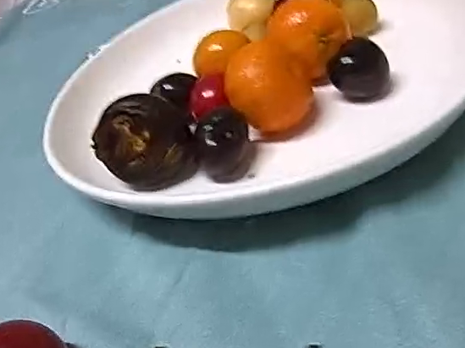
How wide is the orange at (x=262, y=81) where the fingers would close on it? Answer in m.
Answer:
I'd say 0.046 meters.
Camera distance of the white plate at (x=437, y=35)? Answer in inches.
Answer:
Somewhere near 10.4 inches.
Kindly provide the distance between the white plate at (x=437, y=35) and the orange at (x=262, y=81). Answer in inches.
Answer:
4.5 inches
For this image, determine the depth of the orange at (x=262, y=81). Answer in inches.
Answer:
Approximately 9.1 inches.
